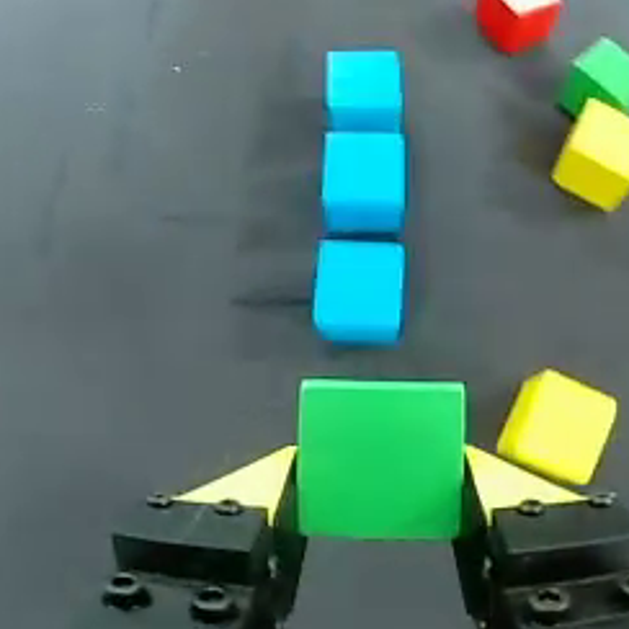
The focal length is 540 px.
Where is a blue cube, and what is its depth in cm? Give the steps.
Location: (362, 274)
Edge pixels: (316, 291), (401, 295)
Size in pixels = sqrt((401 - 316)^2 + (295 - 291)^2) = 85 px
Actual size: about 3.0 cm
Distance from the camera = focal length * actual size / size in pixels = 540 * 3.0 / 85 = 19.1 cm
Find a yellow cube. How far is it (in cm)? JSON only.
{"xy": [601, 158], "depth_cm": 21.1}
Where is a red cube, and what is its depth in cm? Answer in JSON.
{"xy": [516, 6], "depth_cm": 24.0}
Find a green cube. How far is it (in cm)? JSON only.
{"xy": [380, 444], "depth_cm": 9.3}
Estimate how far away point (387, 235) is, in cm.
22.8
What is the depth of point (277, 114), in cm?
25.0
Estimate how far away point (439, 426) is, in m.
0.09
